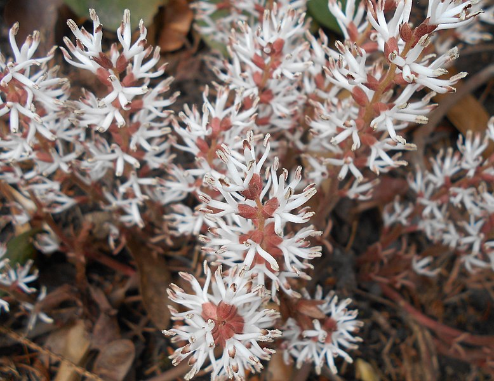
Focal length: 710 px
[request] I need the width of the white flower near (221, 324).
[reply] 3.8 cm
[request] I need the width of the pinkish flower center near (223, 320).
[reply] 1.3 cm
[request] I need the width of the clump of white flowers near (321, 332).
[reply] 3.3 cm
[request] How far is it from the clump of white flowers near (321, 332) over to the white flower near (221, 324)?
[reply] 4.4 cm
